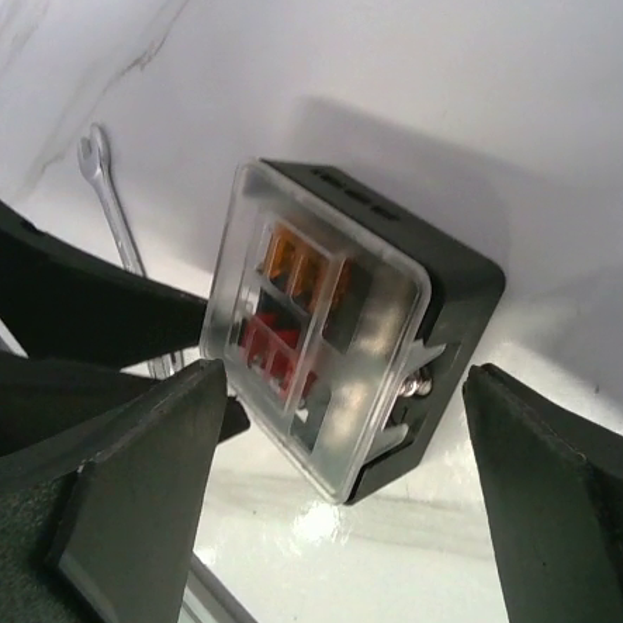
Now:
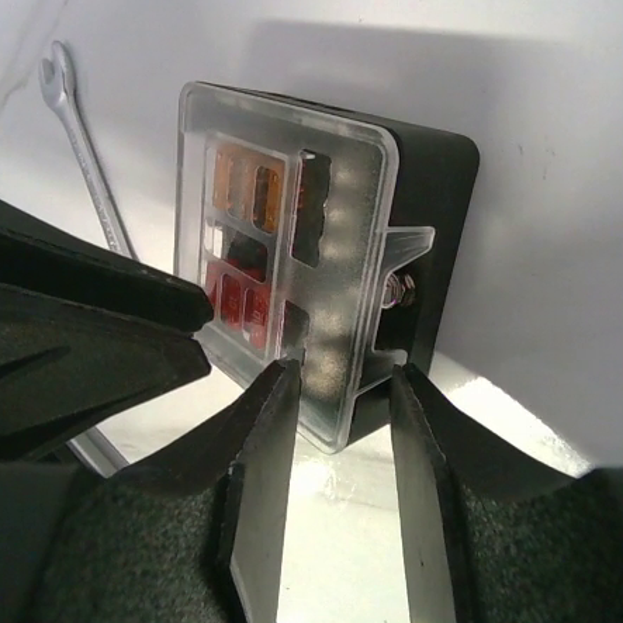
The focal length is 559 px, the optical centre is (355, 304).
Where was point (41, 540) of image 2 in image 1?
on the gripper
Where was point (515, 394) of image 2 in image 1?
hidden
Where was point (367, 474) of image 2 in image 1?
[368, 513]
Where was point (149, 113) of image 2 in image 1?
[177, 189]
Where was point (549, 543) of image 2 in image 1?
on the gripper
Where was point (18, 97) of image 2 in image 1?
[56, 168]
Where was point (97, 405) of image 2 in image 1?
moved
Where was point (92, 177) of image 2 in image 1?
[122, 242]
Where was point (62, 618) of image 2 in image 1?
on the gripper
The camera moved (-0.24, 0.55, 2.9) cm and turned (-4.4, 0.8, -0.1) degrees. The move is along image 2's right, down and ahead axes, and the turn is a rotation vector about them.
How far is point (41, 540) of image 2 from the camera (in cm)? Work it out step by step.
In image 1: it moves with the camera, so can't triangulate
Estimated depth ≈ 3.2 cm
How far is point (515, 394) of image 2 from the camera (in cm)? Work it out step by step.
In image 1: hidden, so can't triangulate
Estimated depth ≈ 15.6 cm
